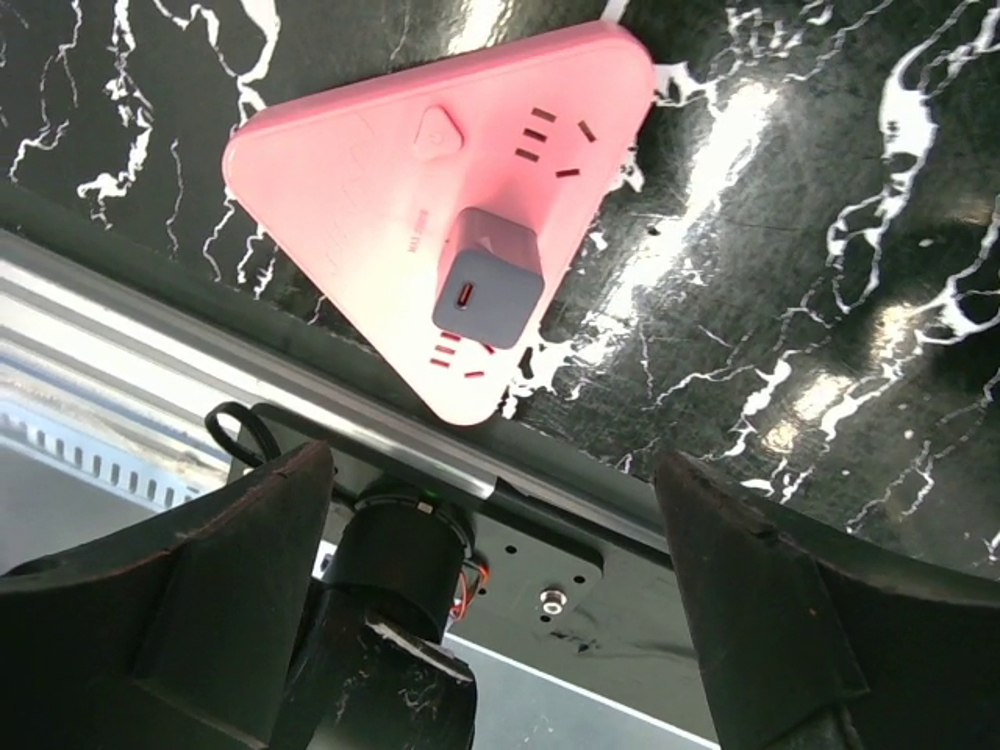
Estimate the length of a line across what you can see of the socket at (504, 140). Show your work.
Real span ≈ 12.6 cm
Opposite edges: (332, 301), (624, 28)
Span in the image = √((624 - 332)² + (301 - 28)²) = 400 px
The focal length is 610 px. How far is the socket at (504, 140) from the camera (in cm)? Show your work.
Depth = focal length · real span / span in the image = 610 · 12.6 / 400 = 19.2 cm
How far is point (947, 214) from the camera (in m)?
0.209
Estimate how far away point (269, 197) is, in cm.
19.2
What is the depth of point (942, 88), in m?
0.189
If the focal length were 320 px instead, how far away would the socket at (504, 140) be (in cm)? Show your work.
Depth = focal length · real span / span in the image = 320 · 12.6 / 400 = 10.1 cm
